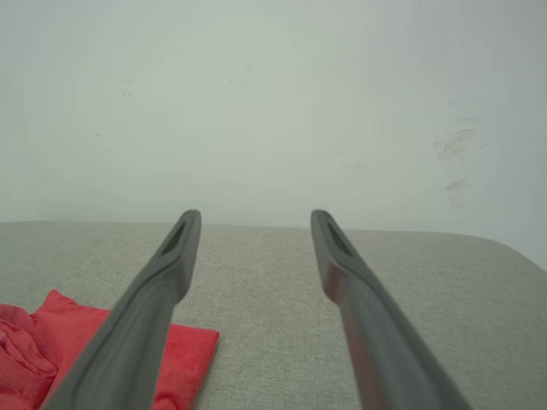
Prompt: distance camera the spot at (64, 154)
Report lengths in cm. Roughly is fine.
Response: 71 cm

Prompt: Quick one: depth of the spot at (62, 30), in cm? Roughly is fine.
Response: 60 cm

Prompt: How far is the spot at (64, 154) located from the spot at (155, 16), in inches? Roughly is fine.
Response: 17 in

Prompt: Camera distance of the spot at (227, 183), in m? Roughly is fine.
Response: 0.69 m

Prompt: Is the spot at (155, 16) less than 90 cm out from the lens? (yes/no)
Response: Yes

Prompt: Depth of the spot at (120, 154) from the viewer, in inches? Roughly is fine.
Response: 27 in

